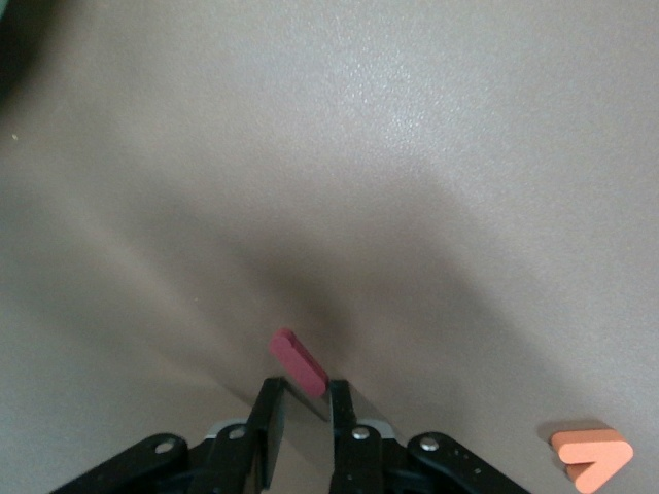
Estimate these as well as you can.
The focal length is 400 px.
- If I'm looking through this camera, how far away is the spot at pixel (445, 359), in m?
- 0.150 m
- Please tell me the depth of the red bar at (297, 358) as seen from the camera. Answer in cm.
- 14.9 cm
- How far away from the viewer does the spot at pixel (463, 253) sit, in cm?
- 14.2 cm
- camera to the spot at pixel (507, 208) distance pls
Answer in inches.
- 5.4 in
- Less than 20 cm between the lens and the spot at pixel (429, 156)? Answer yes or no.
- yes
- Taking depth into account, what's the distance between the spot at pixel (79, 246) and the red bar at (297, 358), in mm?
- 94 mm
